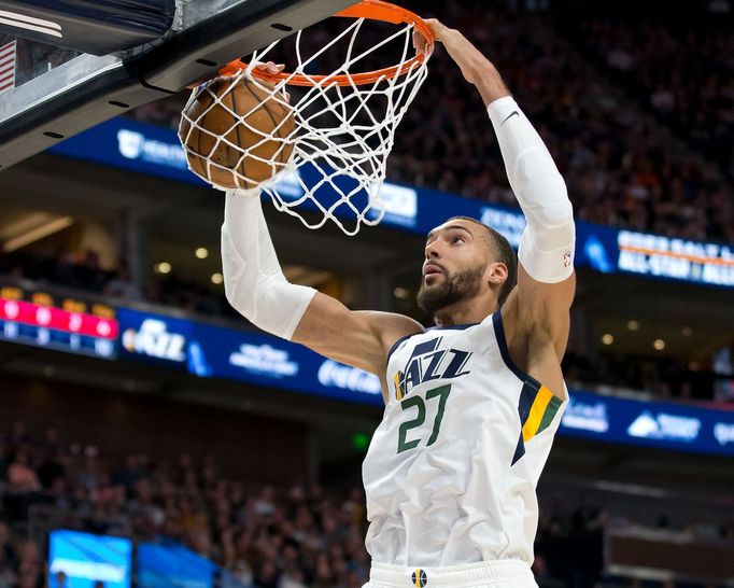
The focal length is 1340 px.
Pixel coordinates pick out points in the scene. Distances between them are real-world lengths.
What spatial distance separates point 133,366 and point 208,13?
14.2 m

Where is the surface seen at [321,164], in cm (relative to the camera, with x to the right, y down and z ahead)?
(-51, -143, 1481)

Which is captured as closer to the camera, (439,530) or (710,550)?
(439,530)

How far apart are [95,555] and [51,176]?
783 cm

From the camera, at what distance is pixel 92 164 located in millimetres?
16547

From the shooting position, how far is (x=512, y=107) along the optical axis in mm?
3725

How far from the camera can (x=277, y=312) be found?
422 cm

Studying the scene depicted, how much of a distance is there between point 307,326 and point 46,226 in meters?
15.0

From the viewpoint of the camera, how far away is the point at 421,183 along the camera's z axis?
19.0 m

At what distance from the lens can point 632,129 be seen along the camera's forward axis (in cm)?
2358

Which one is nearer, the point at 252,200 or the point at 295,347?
the point at 252,200

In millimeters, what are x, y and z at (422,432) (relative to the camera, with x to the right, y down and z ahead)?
(155, 386, 3734)

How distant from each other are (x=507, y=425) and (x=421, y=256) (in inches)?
663

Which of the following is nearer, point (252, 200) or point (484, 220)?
point (252, 200)

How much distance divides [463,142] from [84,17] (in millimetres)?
17445

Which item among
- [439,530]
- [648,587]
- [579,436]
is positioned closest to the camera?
[439,530]

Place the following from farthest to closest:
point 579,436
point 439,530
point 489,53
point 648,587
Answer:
point 489,53 > point 579,436 > point 648,587 > point 439,530

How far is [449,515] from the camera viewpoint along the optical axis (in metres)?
3.61

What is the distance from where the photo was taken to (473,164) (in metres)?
20.4

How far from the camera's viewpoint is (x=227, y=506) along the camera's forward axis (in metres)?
14.5

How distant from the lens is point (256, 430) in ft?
65.0

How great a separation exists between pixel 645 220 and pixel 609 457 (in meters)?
3.89

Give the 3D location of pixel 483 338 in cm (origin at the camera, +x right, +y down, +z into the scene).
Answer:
(34, 13, 385)
